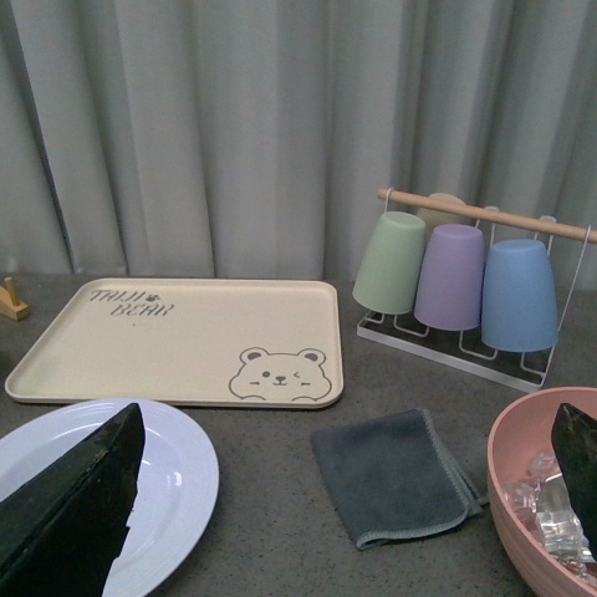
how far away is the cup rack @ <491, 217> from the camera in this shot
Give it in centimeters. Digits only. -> 56
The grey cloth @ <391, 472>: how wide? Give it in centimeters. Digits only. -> 12
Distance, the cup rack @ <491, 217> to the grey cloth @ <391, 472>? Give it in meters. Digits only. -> 0.31
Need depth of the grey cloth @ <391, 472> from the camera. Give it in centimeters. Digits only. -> 45
